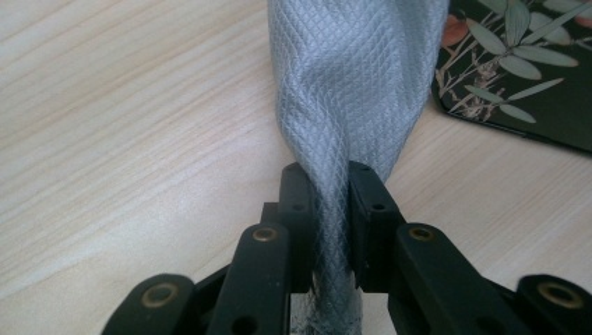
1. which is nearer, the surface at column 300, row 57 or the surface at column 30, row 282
surface at column 300, row 57
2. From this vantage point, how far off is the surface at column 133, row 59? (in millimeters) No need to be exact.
145
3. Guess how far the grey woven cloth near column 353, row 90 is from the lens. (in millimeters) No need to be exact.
88
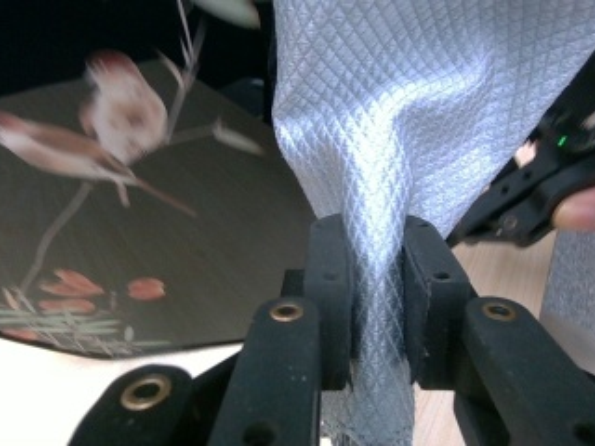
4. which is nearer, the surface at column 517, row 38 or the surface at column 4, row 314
surface at column 517, row 38
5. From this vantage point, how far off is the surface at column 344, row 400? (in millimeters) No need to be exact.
84
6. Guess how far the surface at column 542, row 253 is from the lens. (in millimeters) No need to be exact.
275
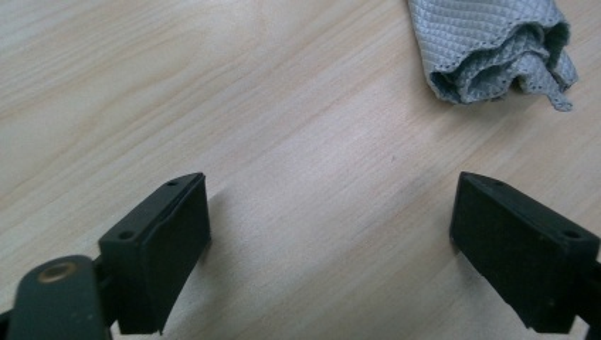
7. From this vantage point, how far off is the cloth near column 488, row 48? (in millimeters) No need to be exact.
95
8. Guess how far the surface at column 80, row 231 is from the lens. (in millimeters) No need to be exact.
103
